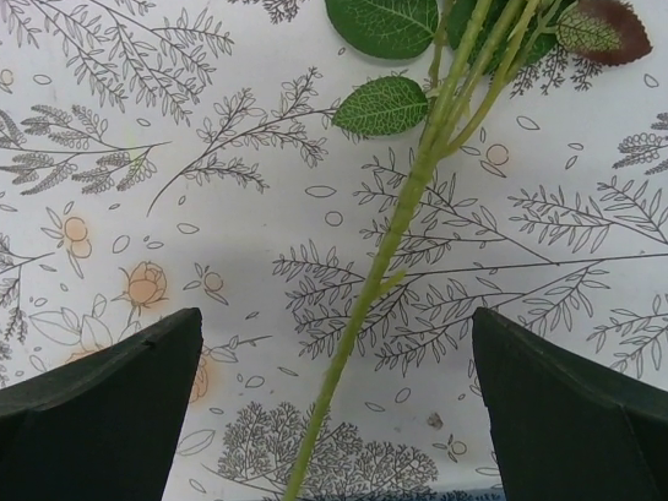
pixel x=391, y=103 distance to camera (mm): 158
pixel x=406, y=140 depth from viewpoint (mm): 172
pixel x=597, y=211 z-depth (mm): 163
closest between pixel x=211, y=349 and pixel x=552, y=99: pixel x=552, y=99
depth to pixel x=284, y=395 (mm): 193
